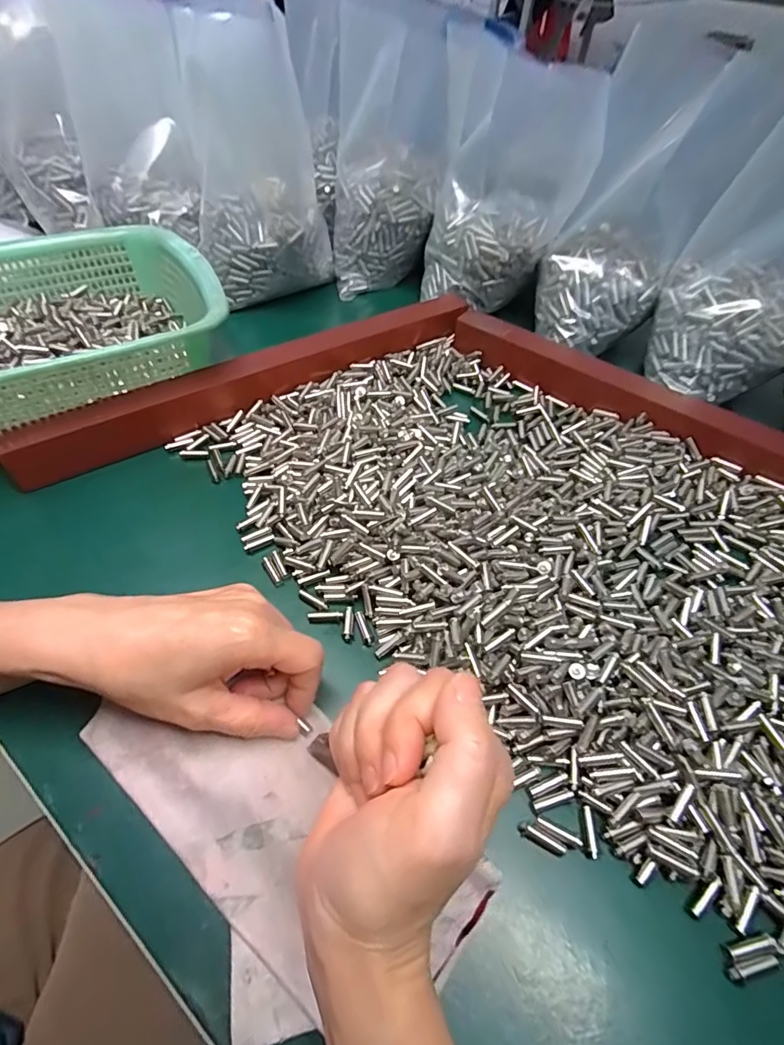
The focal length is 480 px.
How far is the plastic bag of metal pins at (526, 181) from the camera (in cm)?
43.7
